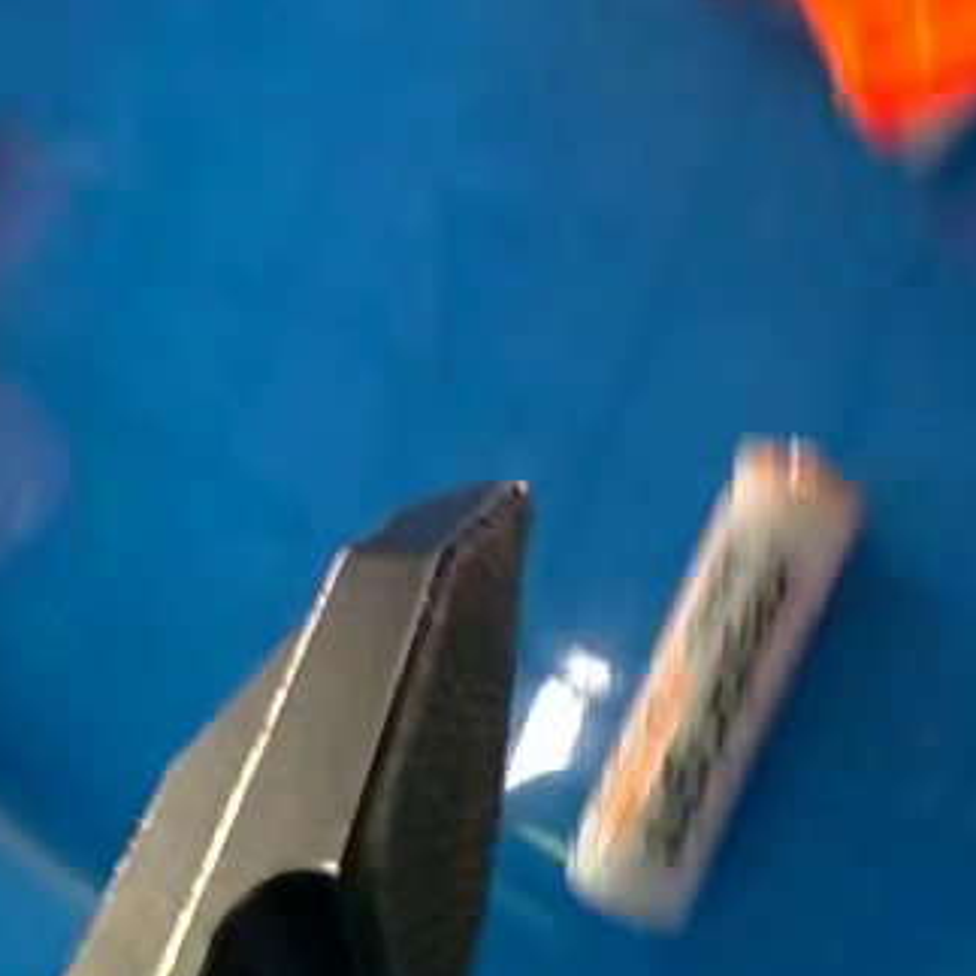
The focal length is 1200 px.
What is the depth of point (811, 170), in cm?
15.2
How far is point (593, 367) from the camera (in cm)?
15.8
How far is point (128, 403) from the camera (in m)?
0.185
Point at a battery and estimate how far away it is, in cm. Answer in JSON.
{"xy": [781, 536], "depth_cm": 12.8}
